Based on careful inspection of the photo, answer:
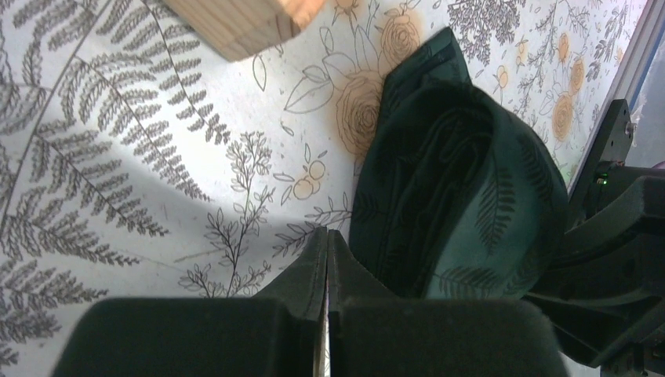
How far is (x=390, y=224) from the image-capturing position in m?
0.147

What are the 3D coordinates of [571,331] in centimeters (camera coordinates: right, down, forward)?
(12.1, 7.1, 17.0)

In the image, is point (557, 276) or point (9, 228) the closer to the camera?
point (9, 228)

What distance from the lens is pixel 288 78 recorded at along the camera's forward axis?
133mm

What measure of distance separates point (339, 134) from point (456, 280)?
78mm

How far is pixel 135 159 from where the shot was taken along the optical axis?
107mm

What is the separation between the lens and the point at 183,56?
0.362ft

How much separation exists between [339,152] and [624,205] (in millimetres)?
120

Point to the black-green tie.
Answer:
(463, 196)

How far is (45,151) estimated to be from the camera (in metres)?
0.093

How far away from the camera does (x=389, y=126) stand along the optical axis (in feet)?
0.480

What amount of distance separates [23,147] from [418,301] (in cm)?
11.2

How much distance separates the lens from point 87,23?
0.095 meters

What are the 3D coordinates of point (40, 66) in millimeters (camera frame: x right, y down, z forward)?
(-80, -34, 90)

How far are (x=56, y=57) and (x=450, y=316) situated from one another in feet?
0.383

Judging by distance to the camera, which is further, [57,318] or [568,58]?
[568,58]

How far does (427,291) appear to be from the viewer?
0.125 m

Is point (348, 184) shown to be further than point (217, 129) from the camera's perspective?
Yes
